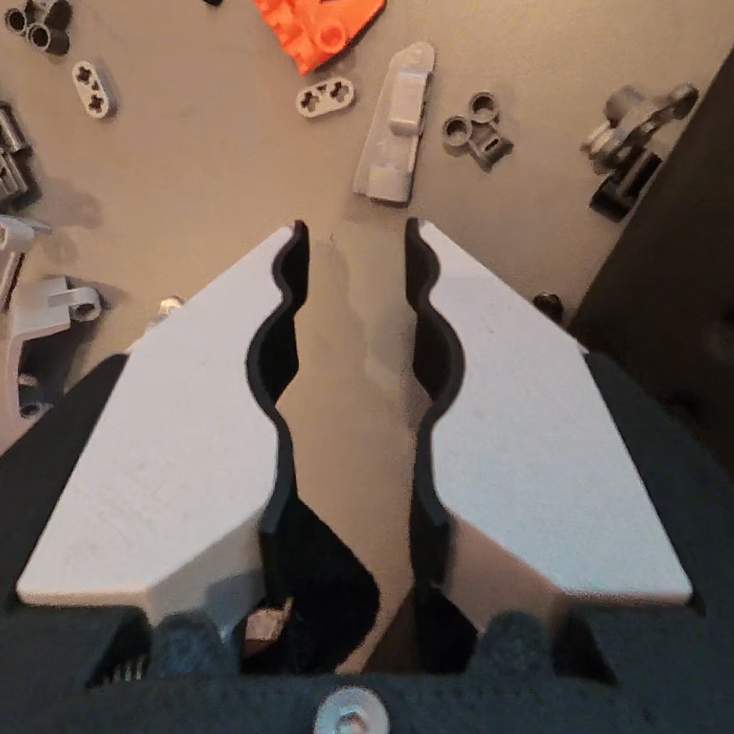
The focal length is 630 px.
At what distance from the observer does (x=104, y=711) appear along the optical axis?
0.176 feet

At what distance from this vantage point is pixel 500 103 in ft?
0.479

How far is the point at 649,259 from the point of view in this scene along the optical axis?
0.136 m

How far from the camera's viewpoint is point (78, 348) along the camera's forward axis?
19.4 centimetres

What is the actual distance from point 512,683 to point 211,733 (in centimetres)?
2.4

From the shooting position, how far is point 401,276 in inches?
6.51

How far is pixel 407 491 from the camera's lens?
7.32 inches

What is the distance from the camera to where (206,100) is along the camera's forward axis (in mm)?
160

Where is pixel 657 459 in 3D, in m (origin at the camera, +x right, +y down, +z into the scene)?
(0.036, 0.010, 0.080)

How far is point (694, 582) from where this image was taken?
0.221 ft

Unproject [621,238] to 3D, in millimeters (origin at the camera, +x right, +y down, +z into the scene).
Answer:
(59, -31, 144)

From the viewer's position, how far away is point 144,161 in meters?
0.169

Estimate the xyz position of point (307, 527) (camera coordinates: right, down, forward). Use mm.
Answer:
(-10, 24, 102)
